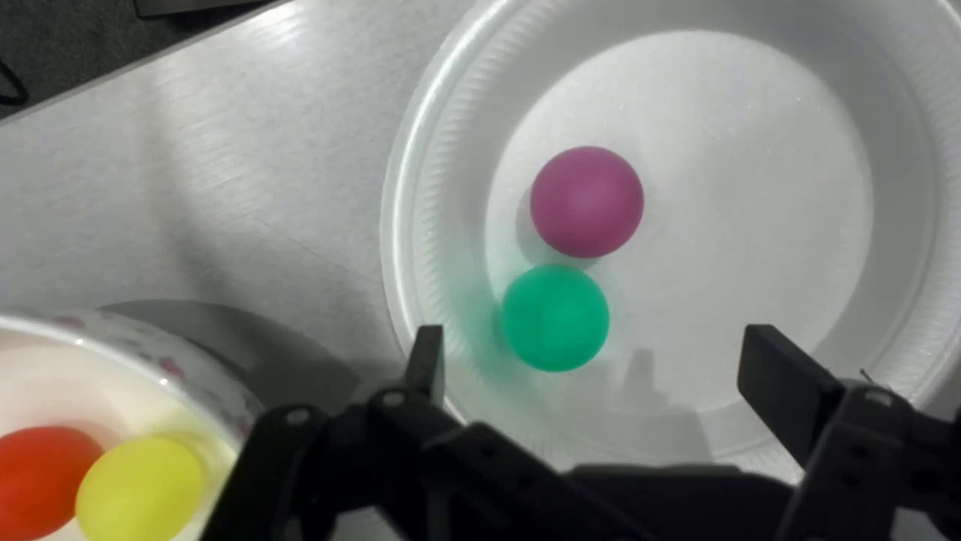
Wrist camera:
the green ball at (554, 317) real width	4.1 cm.
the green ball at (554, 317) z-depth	20.0 cm.
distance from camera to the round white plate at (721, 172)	21.9 cm.
